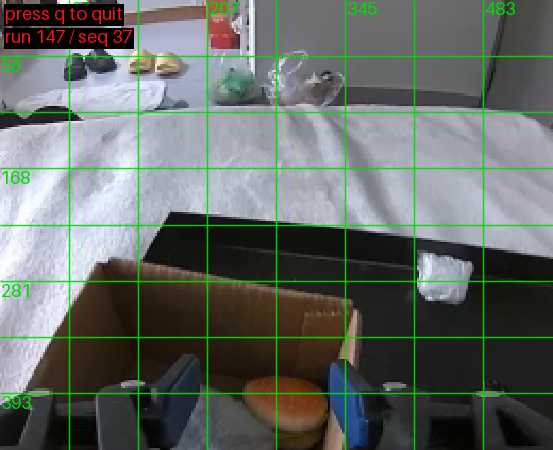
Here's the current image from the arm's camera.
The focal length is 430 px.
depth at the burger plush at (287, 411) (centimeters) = 22.5
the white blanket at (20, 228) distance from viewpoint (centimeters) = 41.8
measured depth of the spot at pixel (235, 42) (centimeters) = 190.3
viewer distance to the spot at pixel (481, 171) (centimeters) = 48.2
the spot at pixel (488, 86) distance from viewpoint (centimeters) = 154.3
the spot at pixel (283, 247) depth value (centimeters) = 37.7
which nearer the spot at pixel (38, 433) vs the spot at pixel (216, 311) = spot at pixel (38, 433)
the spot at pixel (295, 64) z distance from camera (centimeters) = 133.4
